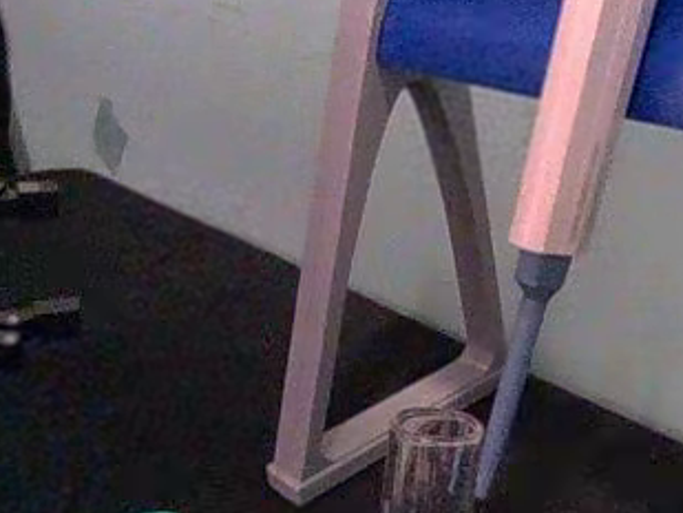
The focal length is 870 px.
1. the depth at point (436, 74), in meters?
0.345 meters.
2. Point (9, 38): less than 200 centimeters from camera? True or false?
True.
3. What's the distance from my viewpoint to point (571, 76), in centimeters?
26.3 centimeters.
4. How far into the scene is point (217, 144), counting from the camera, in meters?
0.713 meters.
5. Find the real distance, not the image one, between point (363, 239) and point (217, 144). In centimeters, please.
17.6 centimeters.
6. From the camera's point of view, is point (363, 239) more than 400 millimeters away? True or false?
True.
